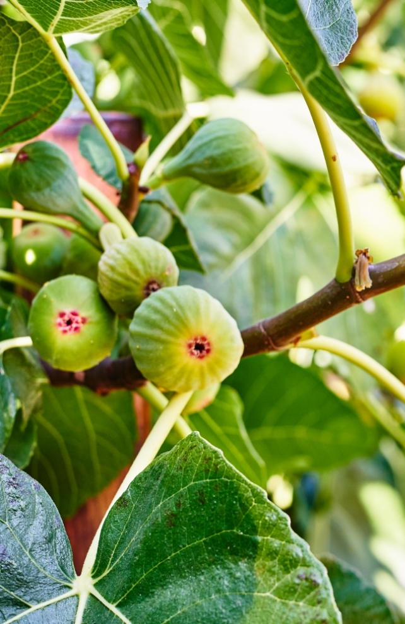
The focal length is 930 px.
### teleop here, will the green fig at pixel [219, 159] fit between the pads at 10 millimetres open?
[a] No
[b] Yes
[a]

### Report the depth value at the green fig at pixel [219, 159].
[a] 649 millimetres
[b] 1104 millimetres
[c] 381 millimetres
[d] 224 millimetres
[c]

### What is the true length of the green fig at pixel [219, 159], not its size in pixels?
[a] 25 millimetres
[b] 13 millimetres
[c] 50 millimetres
[c]

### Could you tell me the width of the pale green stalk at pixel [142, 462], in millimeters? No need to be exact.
5 millimetres

